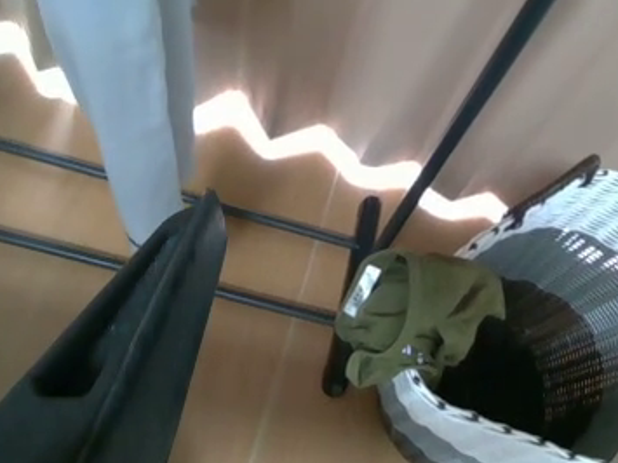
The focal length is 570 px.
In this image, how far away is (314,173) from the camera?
3.266 ft

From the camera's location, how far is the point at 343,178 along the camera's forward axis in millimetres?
1004

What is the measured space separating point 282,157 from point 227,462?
0.494 meters

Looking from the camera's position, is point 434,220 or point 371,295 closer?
point 371,295

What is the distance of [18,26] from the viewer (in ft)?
2.997

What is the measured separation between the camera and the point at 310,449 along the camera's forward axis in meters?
0.827

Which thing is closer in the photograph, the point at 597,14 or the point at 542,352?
the point at 597,14

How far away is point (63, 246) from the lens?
0.863 m

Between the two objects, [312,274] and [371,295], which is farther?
[312,274]

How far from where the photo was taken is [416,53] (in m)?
0.773

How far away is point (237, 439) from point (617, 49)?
0.737 metres

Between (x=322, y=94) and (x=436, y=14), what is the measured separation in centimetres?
24.3

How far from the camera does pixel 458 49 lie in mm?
741

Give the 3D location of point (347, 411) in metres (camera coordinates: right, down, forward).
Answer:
(0.062, 0.277, 0.856)

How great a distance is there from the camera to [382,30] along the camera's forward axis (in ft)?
2.519

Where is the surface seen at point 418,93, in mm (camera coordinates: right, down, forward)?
(166, -206, 831)

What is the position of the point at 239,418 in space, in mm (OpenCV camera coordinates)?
(-96, 270, 825)

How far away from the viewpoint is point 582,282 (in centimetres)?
77.3

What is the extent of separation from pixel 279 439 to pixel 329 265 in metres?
0.279

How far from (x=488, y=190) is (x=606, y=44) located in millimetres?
370

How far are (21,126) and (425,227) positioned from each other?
66.5 centimetres
